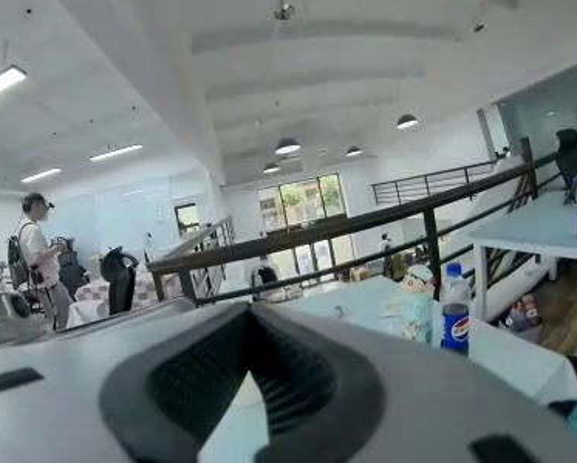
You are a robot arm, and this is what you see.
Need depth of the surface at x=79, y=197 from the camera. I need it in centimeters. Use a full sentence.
Relative to the camera, the surface at x=79, y=197 sits at a depth of 408.8 cm.
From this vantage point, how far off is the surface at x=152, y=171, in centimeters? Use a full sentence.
In camera coordinates, the surface at x=152, y=171 has a depth of 447.2 cm.
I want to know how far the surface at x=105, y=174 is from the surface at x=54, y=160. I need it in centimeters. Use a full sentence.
Taking depth into account, the surface at x=105, y=174 and the surface at x=54, y=160 are 137.3 cm apart.
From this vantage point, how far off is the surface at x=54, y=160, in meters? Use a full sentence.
Seen from the camera, the surface at x=54, y=160 lies at a depth of 3.601 m.
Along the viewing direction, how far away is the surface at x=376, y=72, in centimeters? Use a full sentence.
Seen from the camera, the surface at x=376, y=72 lies at a depth of 408.5 cm.
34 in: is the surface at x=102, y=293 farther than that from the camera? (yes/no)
yes
